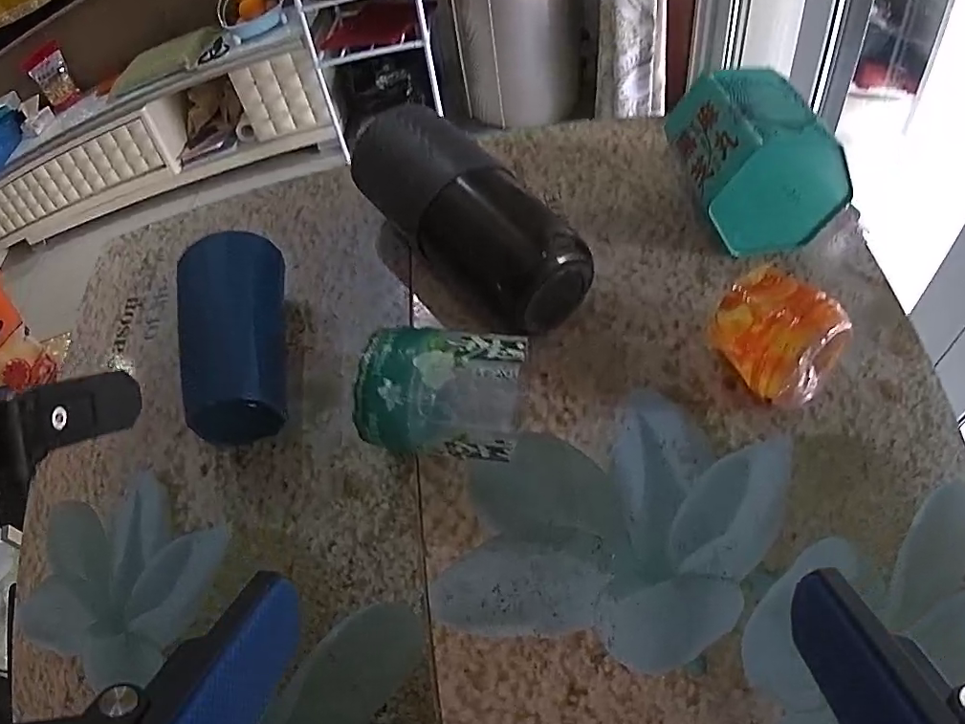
What's the black flask's width?
A) 0.032m
B) 0.151m
C) 0.069m
C

